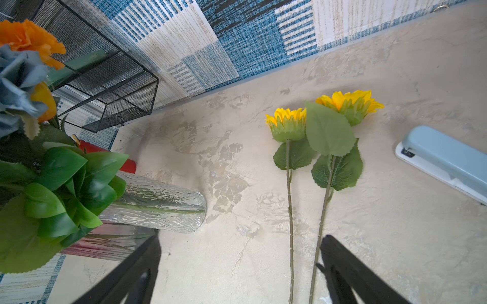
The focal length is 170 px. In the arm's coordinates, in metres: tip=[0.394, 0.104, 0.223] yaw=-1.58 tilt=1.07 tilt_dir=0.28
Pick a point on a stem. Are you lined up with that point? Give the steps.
Stem: pixel (333, 157)
Going straight down, the gripper lands at: (306, 254)
Error right in the image ≈ 0.068 m
Error up in the image ≈ 0.124 m
Image right, in the arm's axes = (cos(yaw), sin(yaw)) = (cos(-1.58), sin(-1.58)) = (-0.009, -1.000)
Image up, in the arm's axes = (-sin(yaw), cos(yaw)) = (1.000, -0.009)
Move = error right * image right + error up * image up = 0.068 * (-0.009, -1.000) + 0.124 * (1.000, -0.009) = (0.123, -0.069) m
New position = tip + move = (0.394, 0.104) + (0.123, -0.069) = (0.517, 0.035) m
Distance to move = sqrt(0.123^2 + (-0.069)^2) = 0.141 m
Lined up (within 0.02 m)? 0.141 >= 0.02, so no
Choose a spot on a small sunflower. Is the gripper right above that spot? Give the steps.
Small sunflower: pixel (286, 124)
Going straight down, the gripper lands at: (306, 254)
Error right in the image ≈ 0.011 m, after correcting for the viewing angle (in raw pixels, the point is left of the landing spot)
Error up in the image ≈ 0.178 m
Image right, in the arm's axes = (cos(yaw), sin(yaw)) = (cos(-1.58), sin(-1.58)) = (-0.009, -1.000)
Image up, in the arm's axes = (-sin(yaw), cos(yaw)) = (1.000, -0.009)
Move = error right * image right + error up * image up = 0.011 * (-0.009, -1.000) + 0.178 * (1.000, -0.009) = (0.178, -0.013) m
New position = tip + move = (0.394, 0.104) + (0.178, -0.013) = (0.572, 0.091) m
Distance to move = sqrt(0.178^2 + (-0.013)^2) = 0.178 m
Lined up (within 0.02 m)? 0.178 >= 0.02, so no
